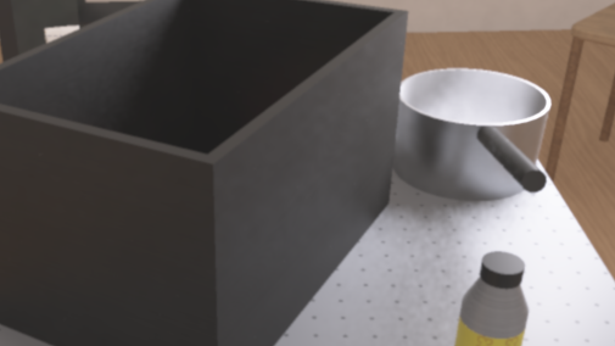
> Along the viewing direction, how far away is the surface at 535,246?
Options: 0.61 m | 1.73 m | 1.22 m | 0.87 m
0.87 m
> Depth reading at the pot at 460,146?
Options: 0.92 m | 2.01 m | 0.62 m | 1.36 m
0.92 m
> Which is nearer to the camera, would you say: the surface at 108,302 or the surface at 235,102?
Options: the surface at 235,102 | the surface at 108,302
the surface at 108,302
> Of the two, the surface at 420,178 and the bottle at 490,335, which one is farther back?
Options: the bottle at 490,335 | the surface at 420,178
the surface at 420,178
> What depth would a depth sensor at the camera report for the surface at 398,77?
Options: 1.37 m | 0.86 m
0.86 m
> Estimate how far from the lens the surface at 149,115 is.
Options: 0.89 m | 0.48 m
0.89 m
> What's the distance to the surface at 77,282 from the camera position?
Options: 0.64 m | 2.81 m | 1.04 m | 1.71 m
0.64 m
